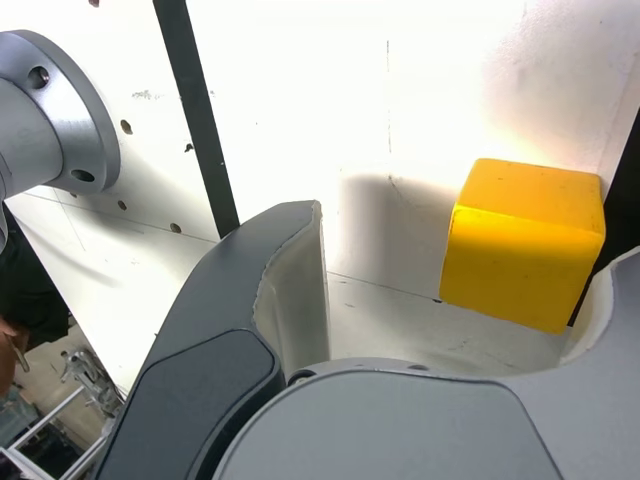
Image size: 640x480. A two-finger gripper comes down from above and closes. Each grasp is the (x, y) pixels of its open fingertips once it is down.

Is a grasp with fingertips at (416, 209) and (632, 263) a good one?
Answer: Yes

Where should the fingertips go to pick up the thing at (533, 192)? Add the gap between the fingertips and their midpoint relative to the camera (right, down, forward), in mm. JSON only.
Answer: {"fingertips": [[431, 210], [620, 246]], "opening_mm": 63, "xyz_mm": [74, -5, 143]}

